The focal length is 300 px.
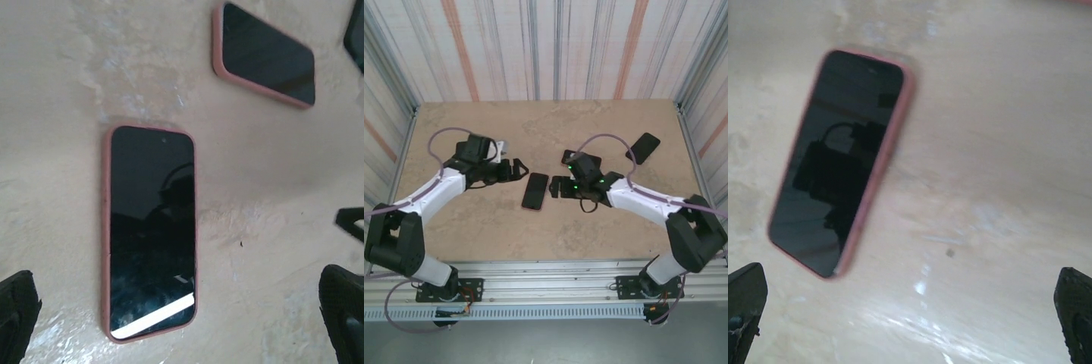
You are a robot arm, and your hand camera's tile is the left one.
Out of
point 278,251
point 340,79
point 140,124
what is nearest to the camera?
point 140,124

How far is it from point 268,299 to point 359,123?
28.4 centimetres

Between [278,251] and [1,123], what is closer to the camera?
[1,123]

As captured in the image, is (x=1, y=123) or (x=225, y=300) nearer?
(x=1, y=123)

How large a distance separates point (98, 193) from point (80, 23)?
11.9 cm

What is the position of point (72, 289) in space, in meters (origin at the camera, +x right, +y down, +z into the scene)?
(-0.071, 0.070, 0.188)

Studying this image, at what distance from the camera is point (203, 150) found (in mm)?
256

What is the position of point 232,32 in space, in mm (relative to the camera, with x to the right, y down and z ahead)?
(46, -136, 268)

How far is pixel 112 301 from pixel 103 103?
13.5 cm

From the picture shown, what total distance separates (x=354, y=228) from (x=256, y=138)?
0.382 feet

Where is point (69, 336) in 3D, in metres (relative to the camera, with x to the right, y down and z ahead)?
(-0.072, 0.099, 0.185)

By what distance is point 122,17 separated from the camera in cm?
22.0

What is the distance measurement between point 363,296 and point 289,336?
27.1 cm

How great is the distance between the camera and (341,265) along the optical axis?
0.367m

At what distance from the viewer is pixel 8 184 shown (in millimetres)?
171

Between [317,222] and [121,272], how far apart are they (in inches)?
9.68

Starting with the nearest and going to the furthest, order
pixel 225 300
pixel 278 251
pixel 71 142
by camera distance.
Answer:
pixel 71 142
pixel 225 300
pixel 278 251

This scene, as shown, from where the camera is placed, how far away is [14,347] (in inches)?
3.19

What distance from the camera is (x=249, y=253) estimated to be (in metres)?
0.279

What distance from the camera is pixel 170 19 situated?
24.5 cm

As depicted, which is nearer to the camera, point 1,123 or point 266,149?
point 1,123

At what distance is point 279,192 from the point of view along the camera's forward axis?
12.17 inches

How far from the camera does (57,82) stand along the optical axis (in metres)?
0.191
